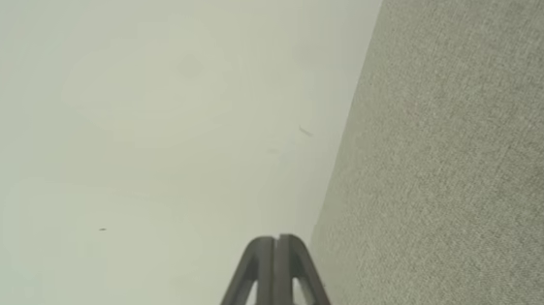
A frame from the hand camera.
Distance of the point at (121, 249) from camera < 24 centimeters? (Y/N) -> N
